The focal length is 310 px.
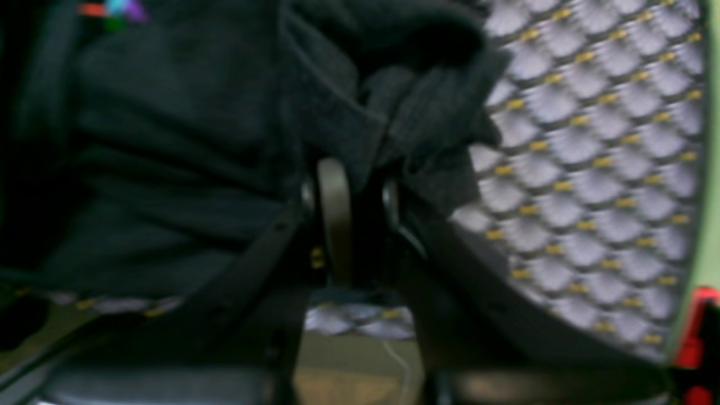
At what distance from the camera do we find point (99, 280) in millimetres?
153

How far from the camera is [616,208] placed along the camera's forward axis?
0.633ft

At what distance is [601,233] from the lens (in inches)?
7.60

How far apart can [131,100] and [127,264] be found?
0.08m

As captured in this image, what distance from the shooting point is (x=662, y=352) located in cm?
20.0

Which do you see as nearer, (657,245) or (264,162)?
(264,162)

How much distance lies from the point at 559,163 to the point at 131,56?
239 millimetres

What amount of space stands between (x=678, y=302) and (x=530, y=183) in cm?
13.1

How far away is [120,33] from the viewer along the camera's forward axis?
0.15 metres

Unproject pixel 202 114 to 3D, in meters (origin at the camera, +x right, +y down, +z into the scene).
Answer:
(-0.076, -0.043, 0.148)

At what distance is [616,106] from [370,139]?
0.18 m

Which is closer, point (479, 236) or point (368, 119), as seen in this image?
point (368, 119)

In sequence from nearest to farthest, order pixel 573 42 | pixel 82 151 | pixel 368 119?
pixel 368 119 → pixel 82 151 → pixel 573 42

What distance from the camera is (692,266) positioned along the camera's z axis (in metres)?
0.20

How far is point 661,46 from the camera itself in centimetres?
18.9

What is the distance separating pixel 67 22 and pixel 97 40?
1.6 cm

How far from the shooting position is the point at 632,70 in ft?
0.62

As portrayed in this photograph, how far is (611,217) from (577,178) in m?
0.03

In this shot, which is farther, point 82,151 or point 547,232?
point 547,232

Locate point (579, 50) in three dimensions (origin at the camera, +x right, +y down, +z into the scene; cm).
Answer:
(13.3, -9.2, 18.5)

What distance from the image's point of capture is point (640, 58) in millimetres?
189

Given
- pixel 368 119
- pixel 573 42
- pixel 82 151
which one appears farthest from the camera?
pixel 573 42

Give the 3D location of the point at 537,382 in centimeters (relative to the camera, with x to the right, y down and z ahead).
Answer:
(2.2, 2.2, 3.8)
